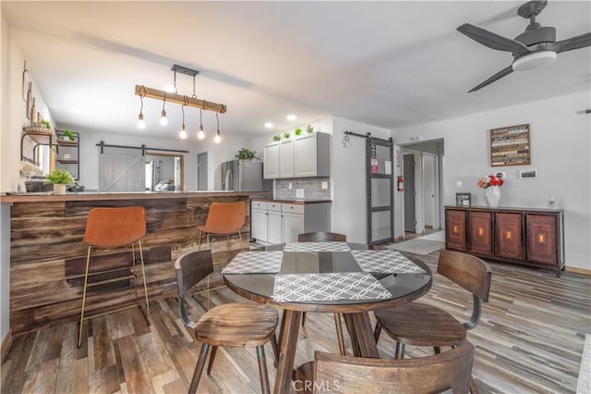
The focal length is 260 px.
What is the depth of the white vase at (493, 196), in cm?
415.6
